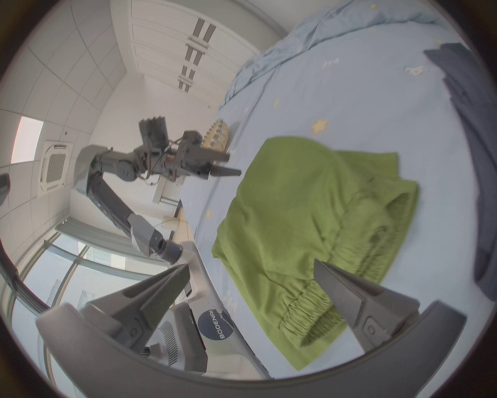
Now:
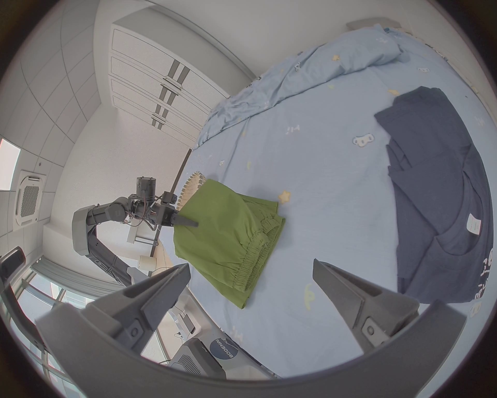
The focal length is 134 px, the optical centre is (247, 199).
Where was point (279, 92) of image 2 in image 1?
[315, 35]
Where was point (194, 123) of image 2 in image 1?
[222, 84]
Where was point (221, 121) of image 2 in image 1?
[249, 72]
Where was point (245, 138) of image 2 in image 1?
[274, 82]
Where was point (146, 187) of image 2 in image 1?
moved
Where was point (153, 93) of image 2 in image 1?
[178, 54]
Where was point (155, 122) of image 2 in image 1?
[182, 85]
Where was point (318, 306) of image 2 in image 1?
hidden
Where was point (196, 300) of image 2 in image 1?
[200, 259]
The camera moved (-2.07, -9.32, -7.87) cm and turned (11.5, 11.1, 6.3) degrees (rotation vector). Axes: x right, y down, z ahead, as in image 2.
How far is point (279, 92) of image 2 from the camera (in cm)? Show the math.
Same point in image 1: (315, 35)
Lens distortion: too large to triangulate
Estimated depth ≈ 49.2 cm
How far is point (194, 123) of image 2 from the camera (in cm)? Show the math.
Same point in image 1: (222, 84)
Lens distortion: too large to triangulate
Estimated depth ≈ 164.5 cm
